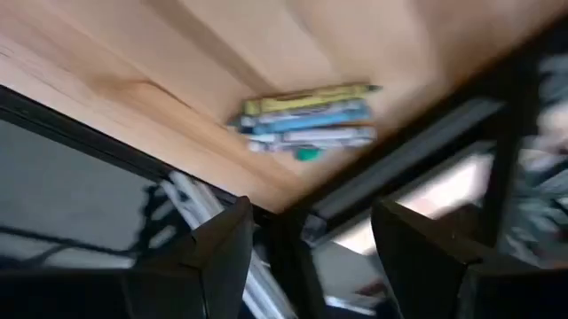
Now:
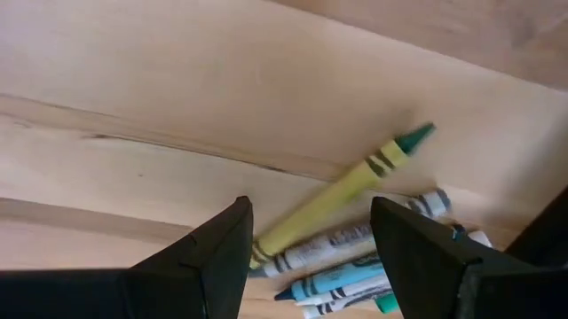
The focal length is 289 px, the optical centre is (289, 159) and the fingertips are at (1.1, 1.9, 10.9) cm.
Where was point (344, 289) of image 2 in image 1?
[285, 134]
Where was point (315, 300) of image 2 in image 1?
[261, 137]
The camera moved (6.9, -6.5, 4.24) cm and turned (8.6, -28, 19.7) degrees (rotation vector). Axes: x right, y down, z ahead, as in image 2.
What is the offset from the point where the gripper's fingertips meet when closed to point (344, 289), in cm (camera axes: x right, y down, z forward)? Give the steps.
Match in image 1: (285, 134)
Lens distortion: small
Without the rotation = (285, 134) rotated by (-8.6, 28, -19.7) degrees = (433, 154)
Parallax in y = 154 - 289 = -135 px
Pixels from centre = 154 - 159 = -5 px
Depth = (focal length * move down - pixels from centre * move ahead) / parallax = (289 * (-6.5) - (-5) * 4.24) / (-135) = (-1878.5 - (-21.2)) / (-135) = -1857.3 / (-135) = 13.8 cm
Right of the camera = (x - centre x) * depth / focal length = (344 - 289) * 13.8 / 289 = 2.6 cm
Down from the camera = (y - centre y) * depth / focal length = (289 - 159) * 13.8 / 289 = 6.2 cm
Offset = (right, down, depth) - fingertips = (2.6, 6.2, 13.8) - (1.1, 1.9, 10.9) = (1.5, 4.3, 2.9) cm
Would the fingertips close on that exact spot? no
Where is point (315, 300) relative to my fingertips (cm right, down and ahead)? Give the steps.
Match in image 1: (261, 137)
Lens distortion: small
Without the rotation = (261, 137) rotated by (-8.6, 28, -19.7) degrees = (407, 166)
Parallax in y = 166 - 300 = -134 px
Pixels from centre = 166 - 159 = 7 px
Depth = (focal length * move down - pixels from centre * move ahead) / parallax = (289 * (-6.5) - 7 * 4.24) / (-134) = (-1878.5 - 29.68) / (-134) = -1908.18 / (-134) = 14.2 cm
Right of the camera = (x - centre x) * depth / focal length = (315 - 289) * 14.2 / 289 = 1.3 cm
Down from the camera = (y - centre y) * depth / focal length = (300 - 159) * 14.2 / 289 = 6.9 cm
Offset = (right, down, depth) - fingertips = (1.3, 6.9, 14.2) - (1.1, 1.9, 10.9) = (0.2, 5.0, 3.3) cm
Would the fingertips close on that exact spot? no
